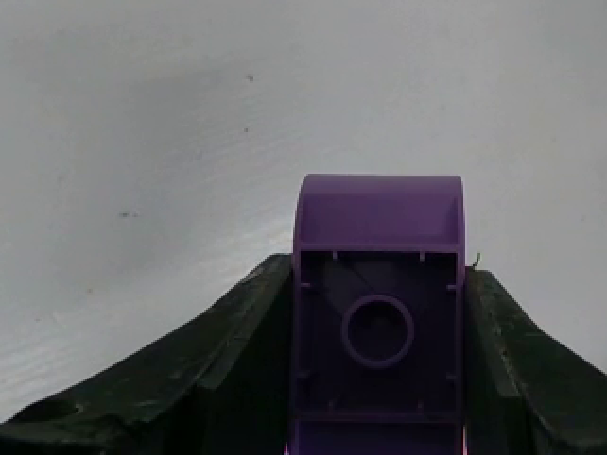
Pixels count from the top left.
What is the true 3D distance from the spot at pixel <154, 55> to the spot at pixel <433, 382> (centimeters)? 21.4 cm
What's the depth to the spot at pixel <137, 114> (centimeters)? 30.9 cm
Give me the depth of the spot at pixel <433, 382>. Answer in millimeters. 135 mm
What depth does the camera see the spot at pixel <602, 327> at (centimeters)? 49.2 cm
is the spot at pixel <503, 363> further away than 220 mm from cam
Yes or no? No
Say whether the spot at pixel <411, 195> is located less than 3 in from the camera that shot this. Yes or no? No
